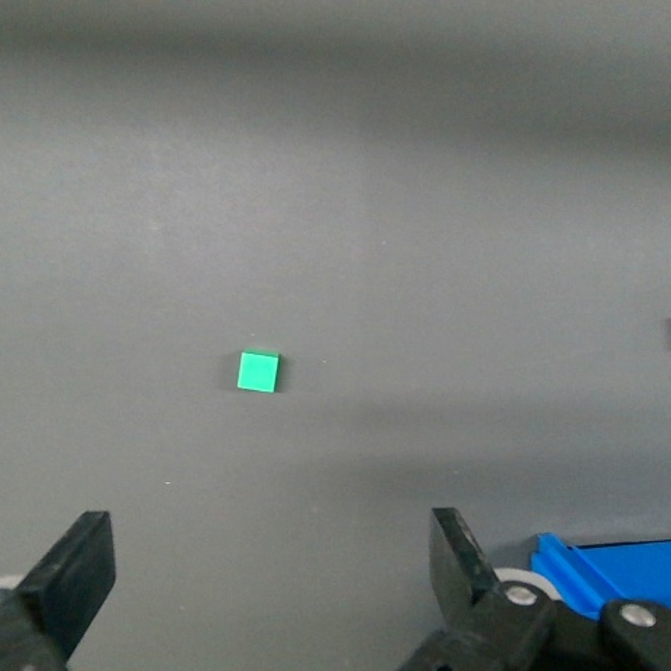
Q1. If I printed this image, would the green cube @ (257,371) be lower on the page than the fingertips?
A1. No.

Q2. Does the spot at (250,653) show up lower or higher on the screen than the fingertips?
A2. In the shot, the spot at (250,653) appears lower than the fingertips.

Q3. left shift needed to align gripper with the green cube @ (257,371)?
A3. Yes.

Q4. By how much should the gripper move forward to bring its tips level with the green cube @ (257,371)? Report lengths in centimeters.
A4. Still 38.8 centimeters.

